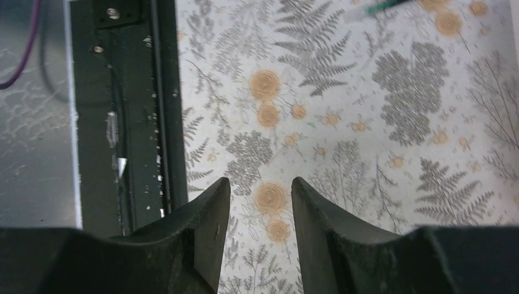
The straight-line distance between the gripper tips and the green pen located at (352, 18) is 29.1 cm.
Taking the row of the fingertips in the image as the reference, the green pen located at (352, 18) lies above it.
